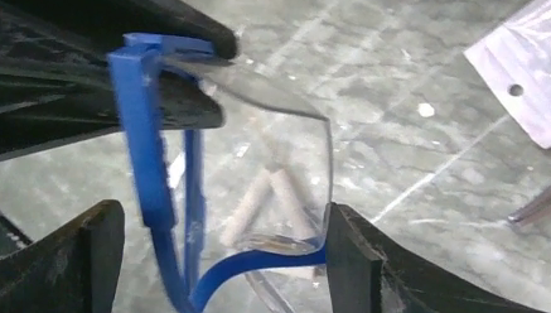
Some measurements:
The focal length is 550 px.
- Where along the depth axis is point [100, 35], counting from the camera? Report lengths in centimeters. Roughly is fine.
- 13 centimeters
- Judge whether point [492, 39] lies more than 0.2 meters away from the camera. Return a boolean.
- true
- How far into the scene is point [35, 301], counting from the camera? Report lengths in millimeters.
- 89 millimeters
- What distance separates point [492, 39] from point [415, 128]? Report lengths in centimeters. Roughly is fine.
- 6 centimeters
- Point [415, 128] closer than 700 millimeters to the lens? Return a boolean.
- true
